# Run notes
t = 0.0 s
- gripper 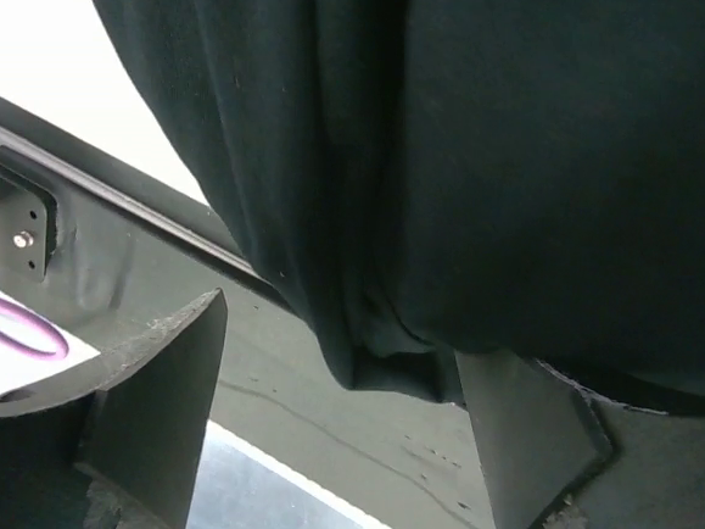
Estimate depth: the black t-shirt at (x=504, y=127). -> 83 mm
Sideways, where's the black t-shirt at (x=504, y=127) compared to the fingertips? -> Right: 30 mm
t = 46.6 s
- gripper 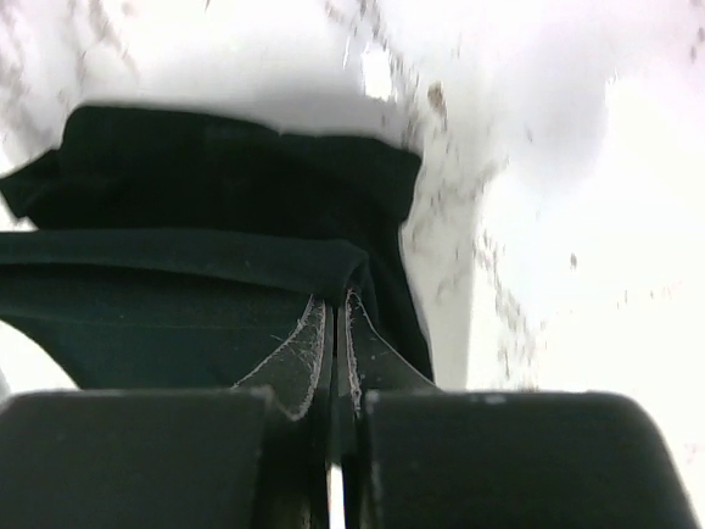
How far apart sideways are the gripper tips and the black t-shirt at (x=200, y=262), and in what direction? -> Left: 54 mm
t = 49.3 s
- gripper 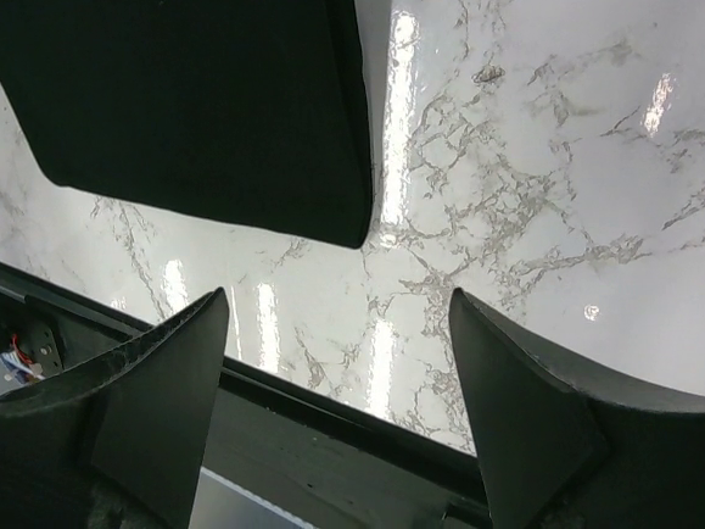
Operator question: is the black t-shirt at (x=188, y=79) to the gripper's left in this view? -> Yes
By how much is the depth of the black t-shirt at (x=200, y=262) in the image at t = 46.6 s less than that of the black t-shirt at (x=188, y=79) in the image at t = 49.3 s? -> 86 mm
